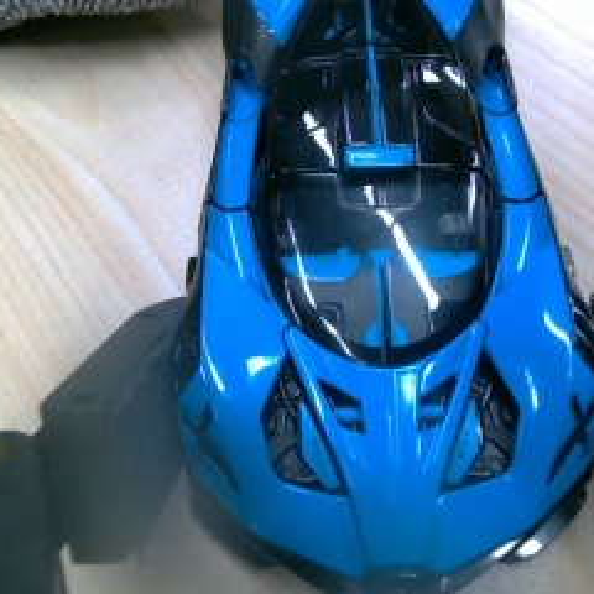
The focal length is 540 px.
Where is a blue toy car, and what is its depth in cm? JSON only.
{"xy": [392, 402], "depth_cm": 6.9}
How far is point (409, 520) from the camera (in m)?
0.065
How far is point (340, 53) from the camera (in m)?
0.090
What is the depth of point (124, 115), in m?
0.145
